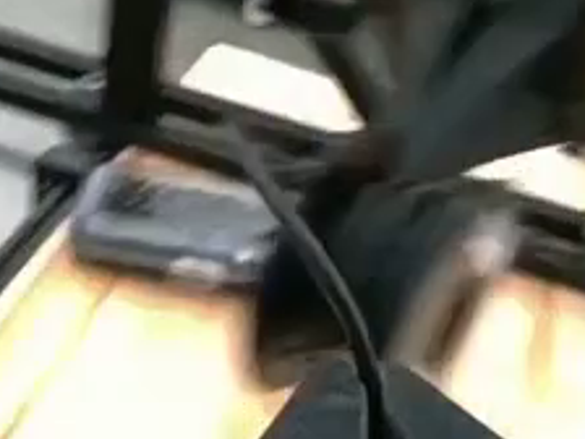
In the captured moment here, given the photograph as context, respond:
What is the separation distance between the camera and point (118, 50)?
0.556 m

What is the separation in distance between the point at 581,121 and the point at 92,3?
2.263 m

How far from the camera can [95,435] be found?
0.406 meters

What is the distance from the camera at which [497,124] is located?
21.4 centimetres

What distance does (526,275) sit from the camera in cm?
57.4

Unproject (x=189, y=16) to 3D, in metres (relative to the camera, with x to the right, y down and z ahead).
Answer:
(-0.293, -0.573, 2.424)

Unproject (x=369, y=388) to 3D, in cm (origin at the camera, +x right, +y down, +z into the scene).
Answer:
(0.9, 1.9, 9.5)

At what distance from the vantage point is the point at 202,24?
239.9cm

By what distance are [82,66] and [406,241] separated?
490mm

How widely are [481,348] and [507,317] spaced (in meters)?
0.038

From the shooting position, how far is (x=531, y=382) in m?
0.493

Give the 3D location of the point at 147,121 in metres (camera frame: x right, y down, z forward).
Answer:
(-0.101, -0.068, 0.592)

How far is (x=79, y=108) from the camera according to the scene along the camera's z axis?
0.593 m

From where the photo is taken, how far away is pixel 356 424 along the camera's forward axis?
0.275 feet

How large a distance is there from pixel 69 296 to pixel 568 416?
29.1 cm

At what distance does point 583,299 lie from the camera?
0.567 m

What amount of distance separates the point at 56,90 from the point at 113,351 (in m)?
0.239

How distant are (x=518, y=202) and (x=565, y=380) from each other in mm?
153
